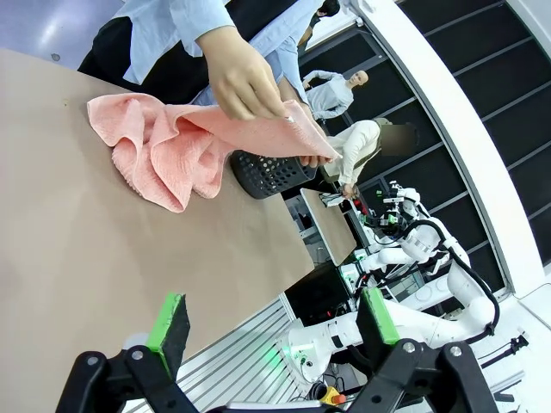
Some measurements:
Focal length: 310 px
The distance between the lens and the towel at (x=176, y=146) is 64.3 centimeters.
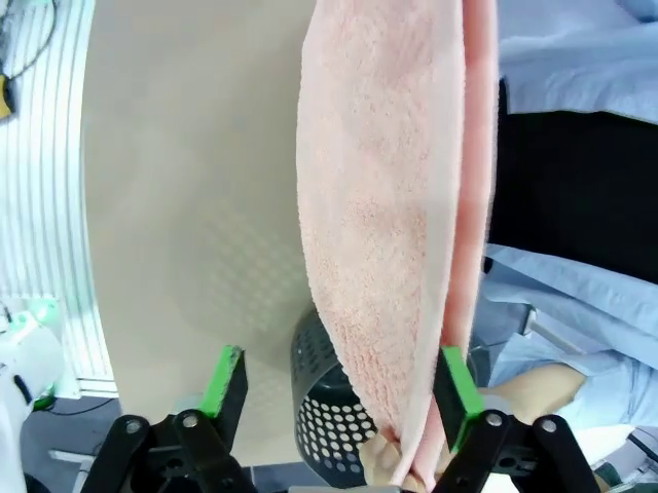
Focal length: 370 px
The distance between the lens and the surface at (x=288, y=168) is 49.5 centimeters.
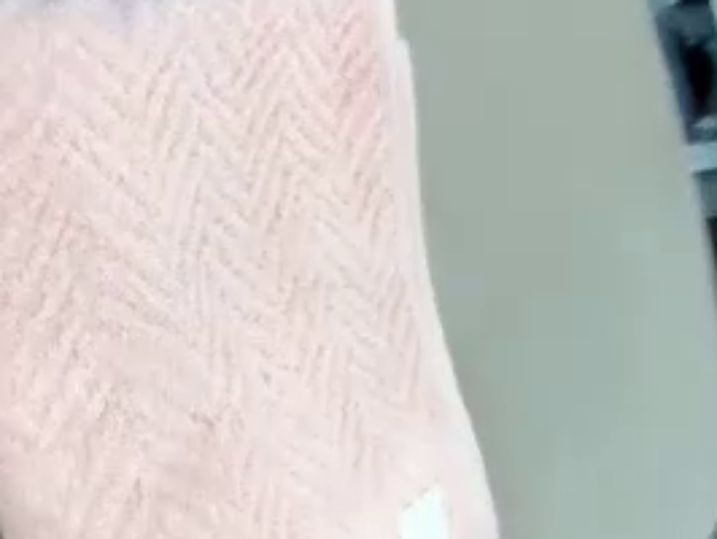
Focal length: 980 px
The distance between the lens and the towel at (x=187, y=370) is 26.6 centimeters.
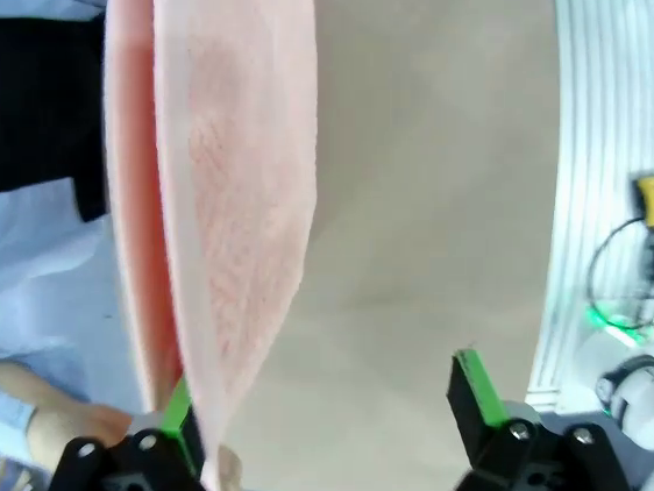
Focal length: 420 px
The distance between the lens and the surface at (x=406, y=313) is 53.0 centimeters.
